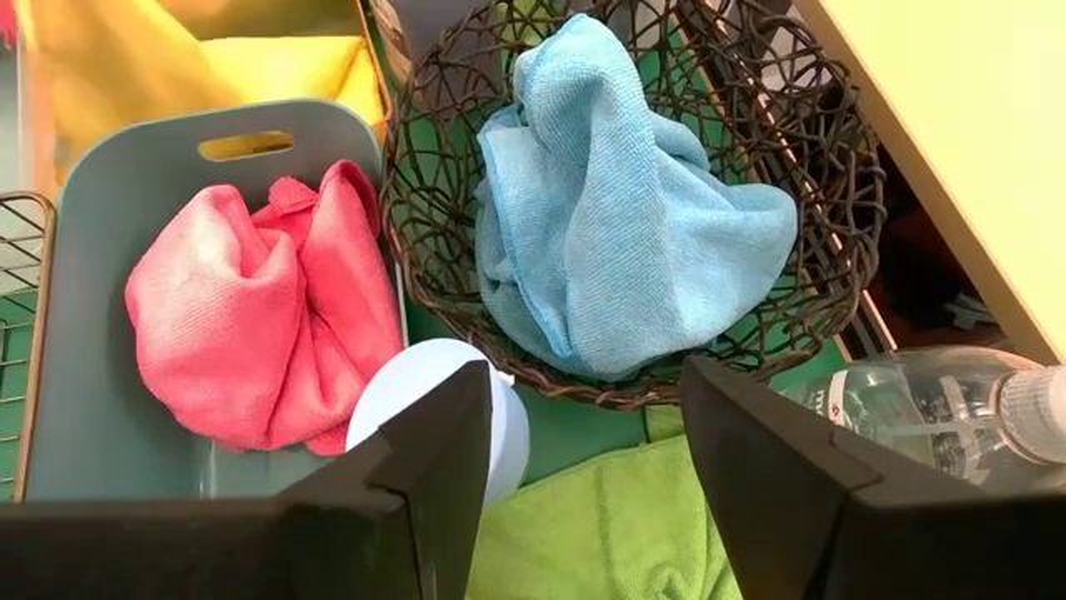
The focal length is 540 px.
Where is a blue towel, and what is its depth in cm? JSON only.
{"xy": [635, 250], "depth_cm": 25.0}
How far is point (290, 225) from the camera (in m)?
0.376
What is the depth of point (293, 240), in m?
0.366
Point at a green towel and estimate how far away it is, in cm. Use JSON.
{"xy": [602, 534], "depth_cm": 36.2}
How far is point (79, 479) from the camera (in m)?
0.285
